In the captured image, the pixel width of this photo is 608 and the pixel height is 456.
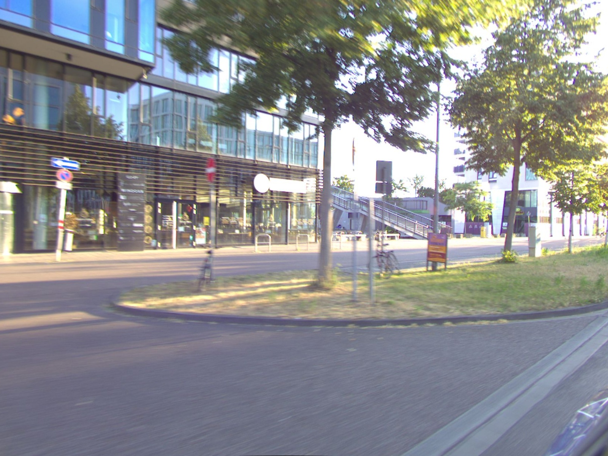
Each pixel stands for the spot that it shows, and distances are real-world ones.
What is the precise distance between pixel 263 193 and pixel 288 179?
6.27 feet

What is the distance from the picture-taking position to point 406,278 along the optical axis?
9.46 meters

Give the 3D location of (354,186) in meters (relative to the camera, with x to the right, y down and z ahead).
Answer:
(0.90, -0.71, 6.76)

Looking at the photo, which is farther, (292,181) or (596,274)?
(292,181)

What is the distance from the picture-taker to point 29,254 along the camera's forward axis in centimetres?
1467

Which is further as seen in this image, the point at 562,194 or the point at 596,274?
the point at 562,194

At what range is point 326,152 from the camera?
26.0ft

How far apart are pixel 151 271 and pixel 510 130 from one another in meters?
14.1

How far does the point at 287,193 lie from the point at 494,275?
15.8m

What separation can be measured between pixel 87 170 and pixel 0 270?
10.0m

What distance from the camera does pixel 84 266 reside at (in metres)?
11.8

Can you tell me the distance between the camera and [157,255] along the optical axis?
1510 centimetres

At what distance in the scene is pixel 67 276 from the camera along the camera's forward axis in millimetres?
9885

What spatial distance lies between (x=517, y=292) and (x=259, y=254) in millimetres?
11390

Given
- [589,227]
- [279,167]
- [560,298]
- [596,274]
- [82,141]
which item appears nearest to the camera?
[560,298]

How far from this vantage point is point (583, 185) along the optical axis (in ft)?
68.4

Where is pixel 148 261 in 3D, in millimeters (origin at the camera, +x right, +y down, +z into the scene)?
(-5622, 1161, 13351)

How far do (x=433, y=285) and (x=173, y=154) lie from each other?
14.9 meters

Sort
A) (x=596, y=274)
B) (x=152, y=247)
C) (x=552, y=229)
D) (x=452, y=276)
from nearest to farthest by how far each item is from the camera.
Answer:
(x=452, y=276), (x=596, y=274), (x=152, y=247), (x=552, y=229)

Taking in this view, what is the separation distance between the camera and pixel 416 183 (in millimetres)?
78186

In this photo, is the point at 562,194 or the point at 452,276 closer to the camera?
the point at 452,276

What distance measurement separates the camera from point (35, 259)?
42.1 feet

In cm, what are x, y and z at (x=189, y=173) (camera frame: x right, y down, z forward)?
(-594, -275, 1930)
